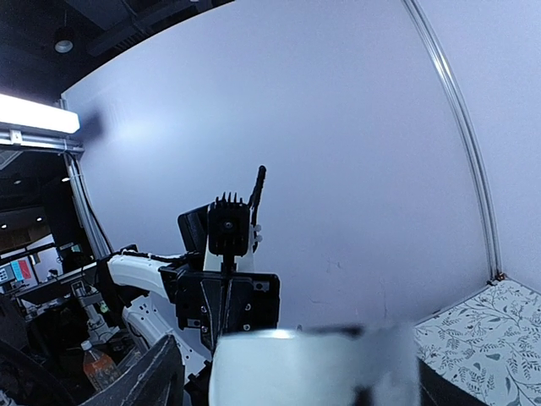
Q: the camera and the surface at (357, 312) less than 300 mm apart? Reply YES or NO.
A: NO
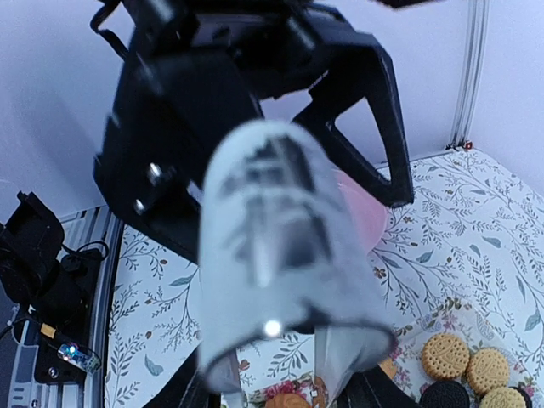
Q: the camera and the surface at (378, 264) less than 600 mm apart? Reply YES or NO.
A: YES
